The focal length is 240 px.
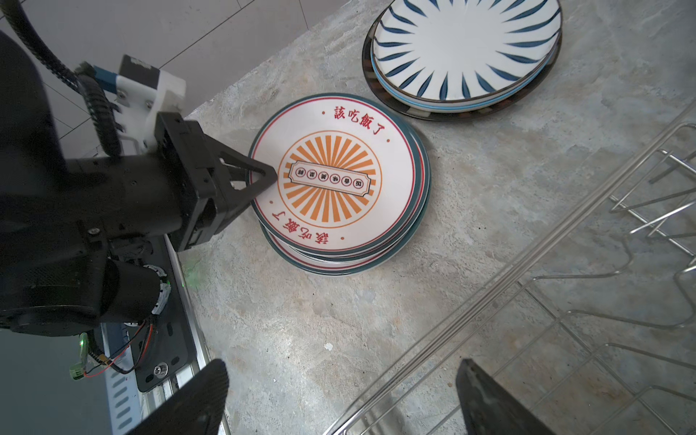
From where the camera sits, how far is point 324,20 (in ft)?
1.382

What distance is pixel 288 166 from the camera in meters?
0.284

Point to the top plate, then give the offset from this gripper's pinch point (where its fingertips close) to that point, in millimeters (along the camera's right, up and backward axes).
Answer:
(337,211), offset (-1, 71, -176)

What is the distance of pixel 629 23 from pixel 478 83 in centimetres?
19.2

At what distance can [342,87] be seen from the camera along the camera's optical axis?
363mm

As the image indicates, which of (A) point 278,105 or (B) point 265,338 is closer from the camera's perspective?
(B) point 265,338

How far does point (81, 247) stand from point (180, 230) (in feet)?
0.195

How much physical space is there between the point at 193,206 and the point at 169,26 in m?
0.367

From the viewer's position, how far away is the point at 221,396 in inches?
3.45

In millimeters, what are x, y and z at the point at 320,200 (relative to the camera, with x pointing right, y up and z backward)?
(-19, 32, -275)

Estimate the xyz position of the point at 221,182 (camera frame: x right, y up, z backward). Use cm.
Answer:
(-9.7, 3.7, -20.4)

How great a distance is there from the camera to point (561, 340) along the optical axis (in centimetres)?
21.3

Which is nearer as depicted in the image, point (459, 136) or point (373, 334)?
point (373, 334)

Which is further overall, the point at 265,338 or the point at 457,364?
the point at 265,338

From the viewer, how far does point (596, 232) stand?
0.232 meters

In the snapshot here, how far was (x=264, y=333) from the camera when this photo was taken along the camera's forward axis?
0.903 ft

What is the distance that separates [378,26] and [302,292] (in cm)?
33.9

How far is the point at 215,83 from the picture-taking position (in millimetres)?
460
